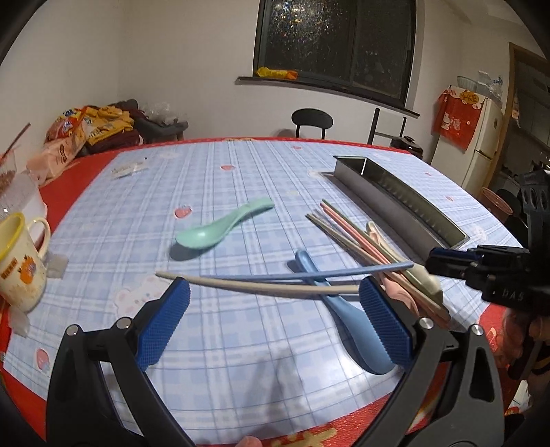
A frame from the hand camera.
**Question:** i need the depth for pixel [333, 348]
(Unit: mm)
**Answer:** 147mm

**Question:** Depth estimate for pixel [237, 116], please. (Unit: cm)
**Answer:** 117.6cm

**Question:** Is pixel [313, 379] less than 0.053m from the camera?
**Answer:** no

